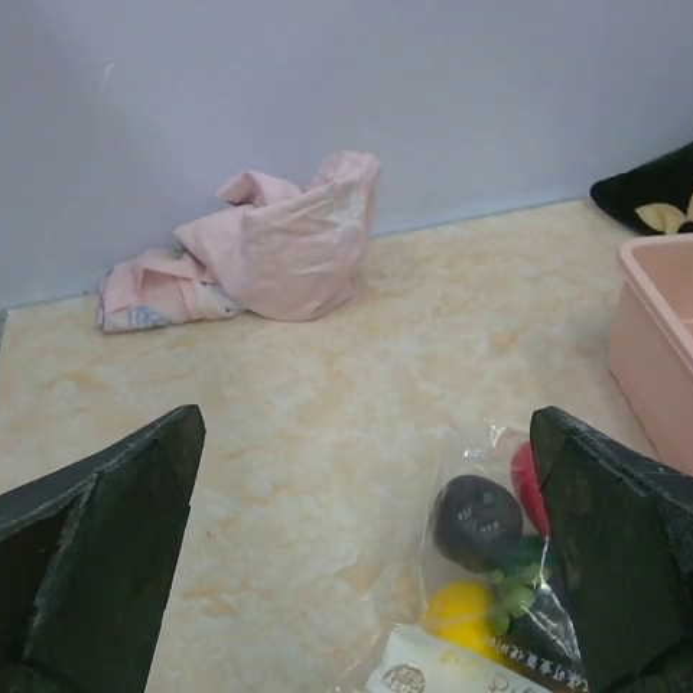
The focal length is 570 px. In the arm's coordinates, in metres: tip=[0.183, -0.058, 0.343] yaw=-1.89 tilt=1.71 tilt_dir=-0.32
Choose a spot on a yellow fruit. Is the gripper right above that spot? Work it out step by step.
Yellow fruit: at (458, 612)
Where the gripper would land: below the picture
Error right in the picture ≈ 0.049 m
Error up in the picture ≈ 0.059 m
Picture right, in the arm's axes = (cos(yaw), sin(yaw)) = (cos(-1.89), sin(-1.89)) = (-0.314, -0.949)
Picture up, in the arm's axes = (-sin(yaw), cos(yaw)) = (0.949, -0.314)
Move = error right × picture right + error up × picture up = 0.049 × (-0.314, -0.949) + 0.059 × (0.949, -0.314) = (0.041, -0.065) m
Target = tip + move = (0.183, -0.058) + (0.041, -0.065) = (0.224, -0.123) m
Length of the move = √(0.041² + (-0.065)²) = 0.077 m
Lined up (within 0.02 m)? 0.077 ≥ 0.02, so no
